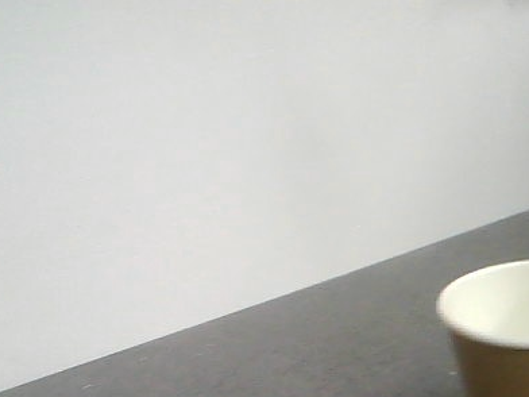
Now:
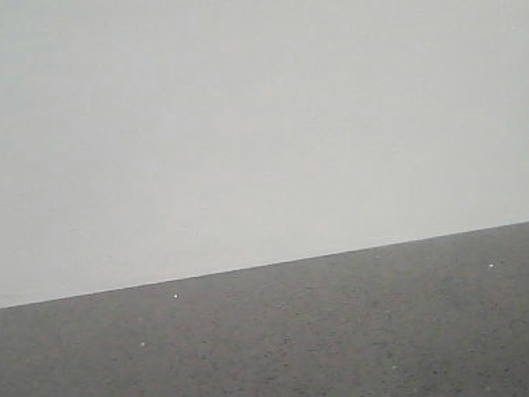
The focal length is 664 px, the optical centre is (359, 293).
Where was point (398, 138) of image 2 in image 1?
[139, 232]
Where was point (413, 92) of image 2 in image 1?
[146, 184]
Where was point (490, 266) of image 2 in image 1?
[254, 362]
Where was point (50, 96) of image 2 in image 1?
out of view
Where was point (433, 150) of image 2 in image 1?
[180, 239]
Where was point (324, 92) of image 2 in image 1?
[42, 196]
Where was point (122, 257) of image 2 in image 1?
out of view
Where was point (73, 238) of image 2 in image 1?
out of view
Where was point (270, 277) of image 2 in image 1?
out of view
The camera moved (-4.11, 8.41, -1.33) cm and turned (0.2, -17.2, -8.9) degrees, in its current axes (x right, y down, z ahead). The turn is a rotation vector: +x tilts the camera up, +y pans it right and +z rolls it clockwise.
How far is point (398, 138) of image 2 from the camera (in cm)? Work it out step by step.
In image 1: (139, 232)
Lens distortion: small
Without the rotation = (139, 232) rotated by (-0.2, 17.2, 8.9) degrees = (356, 221)
Shift in y = 221 - 138 = 83 px
Pixels from centre = 221 - 293 = -72 px
Depth = (focal length * move down - pixels from centre * move ahead) / shift = (664 * 8.41 - (-72) * (-1.33)) / 83 = (5584.24 - 95.76) / 83 = 5488.48 / 83 = 66.1 cm
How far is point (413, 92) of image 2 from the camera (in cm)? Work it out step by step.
In image 1: (146, 184)
Lens distortion: small
Without the rotation = (146, 184) rotated by (-0.2, 17.2, 8.9) degrees = (370, 176)
Shift in y = 176 - 92 = 84 px
Pixels from centre = 176 - 293 = -117 px
Depth = (focal length * move down - pixels from centre * move ahead) / shift = (664 * 8.41 - (-117) * (-1.33)) / 84 = (5584.24 - 155.61) / 84 = 5428.63 / 84 = 64.6 cm
